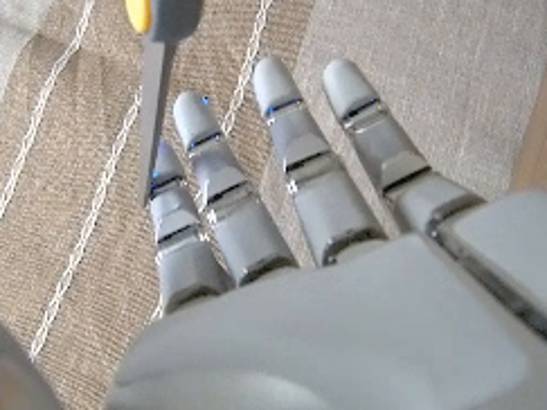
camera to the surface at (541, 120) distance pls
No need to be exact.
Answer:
50 centimeters
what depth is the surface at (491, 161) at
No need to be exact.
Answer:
54 centimeters
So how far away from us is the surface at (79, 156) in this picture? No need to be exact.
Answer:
54 centimeters
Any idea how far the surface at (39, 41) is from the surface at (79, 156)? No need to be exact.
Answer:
15 centimeters
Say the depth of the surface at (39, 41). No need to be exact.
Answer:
57 centimeters
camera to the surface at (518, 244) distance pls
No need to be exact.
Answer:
7 centimeters
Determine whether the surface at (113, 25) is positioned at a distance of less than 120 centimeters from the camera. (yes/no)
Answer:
Yes
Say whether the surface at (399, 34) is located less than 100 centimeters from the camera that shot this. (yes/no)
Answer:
Yes
